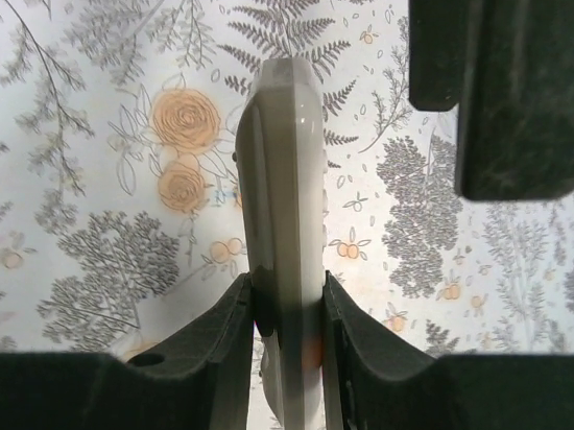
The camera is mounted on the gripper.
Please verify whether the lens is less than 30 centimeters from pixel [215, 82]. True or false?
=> True.
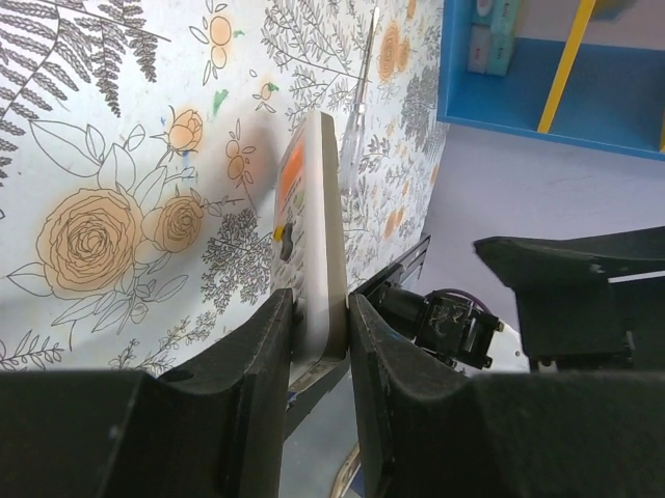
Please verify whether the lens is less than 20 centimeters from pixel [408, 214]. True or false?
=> False.
